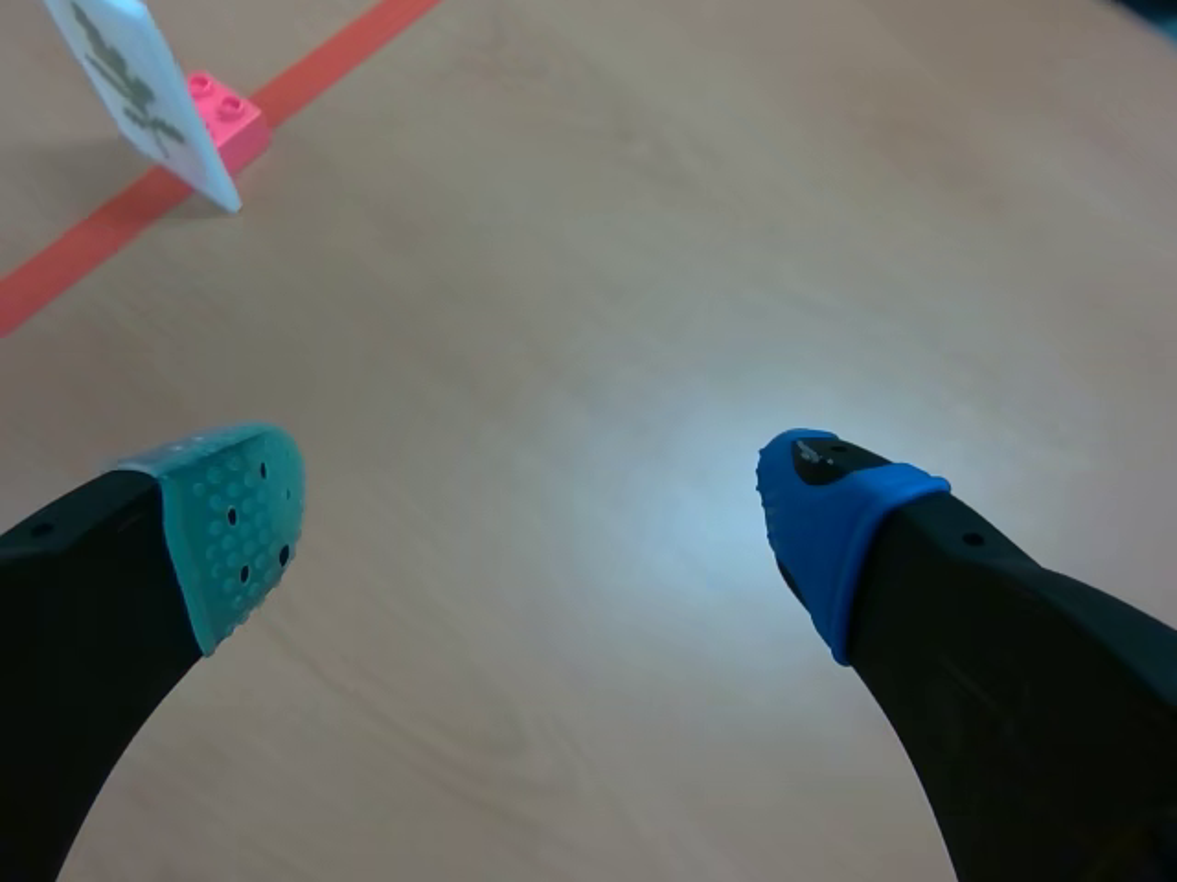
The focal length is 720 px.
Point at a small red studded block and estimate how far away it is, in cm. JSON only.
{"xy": [234, 120], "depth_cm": 29.0}
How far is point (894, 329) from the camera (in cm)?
32.2
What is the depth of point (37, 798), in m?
0.08
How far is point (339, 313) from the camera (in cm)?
28.6
